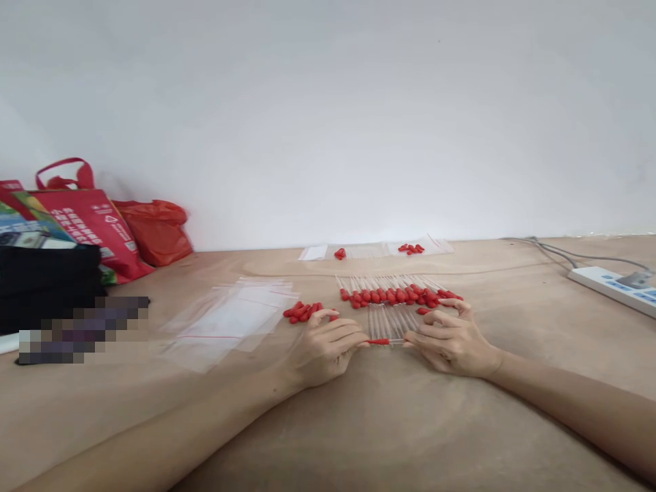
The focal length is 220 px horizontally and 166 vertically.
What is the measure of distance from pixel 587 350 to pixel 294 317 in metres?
0.420

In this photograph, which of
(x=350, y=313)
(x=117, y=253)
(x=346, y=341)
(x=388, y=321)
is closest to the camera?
(x=346, y=341)

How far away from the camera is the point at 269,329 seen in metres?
0.367

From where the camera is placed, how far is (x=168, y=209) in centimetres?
65.7

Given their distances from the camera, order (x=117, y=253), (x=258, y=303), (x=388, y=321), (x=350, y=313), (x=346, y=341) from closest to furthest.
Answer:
(x=346, y=341), (x=388, y=321), (x=350, y=313), (x=258, y=303), (x=117, y=253)

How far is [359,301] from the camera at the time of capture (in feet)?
1.255

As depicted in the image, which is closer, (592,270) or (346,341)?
(346,341)

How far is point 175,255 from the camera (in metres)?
0.716

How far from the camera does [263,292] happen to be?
0.466 meters

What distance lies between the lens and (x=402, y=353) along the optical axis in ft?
0.923

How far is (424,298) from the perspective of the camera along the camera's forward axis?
364 millimetres

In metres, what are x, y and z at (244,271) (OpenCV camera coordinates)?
(-0.200, 0.084, 0.586)

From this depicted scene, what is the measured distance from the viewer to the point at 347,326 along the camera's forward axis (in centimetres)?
27.3

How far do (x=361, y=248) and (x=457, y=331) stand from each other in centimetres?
43.9

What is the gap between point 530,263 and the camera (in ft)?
1.469

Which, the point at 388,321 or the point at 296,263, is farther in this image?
the point at 296,263

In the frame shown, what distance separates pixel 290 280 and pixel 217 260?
28.9 cm

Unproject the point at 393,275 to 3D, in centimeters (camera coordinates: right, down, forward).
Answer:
(15.0, 8.9, 47.2)

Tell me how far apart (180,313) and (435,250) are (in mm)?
590

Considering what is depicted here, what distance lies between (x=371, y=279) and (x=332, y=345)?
24.1cm

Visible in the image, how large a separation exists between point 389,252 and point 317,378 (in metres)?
0.426

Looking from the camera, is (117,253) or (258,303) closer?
(258,303)

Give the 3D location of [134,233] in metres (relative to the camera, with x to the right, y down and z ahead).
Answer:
(-0.461, -0.041, 0.629)
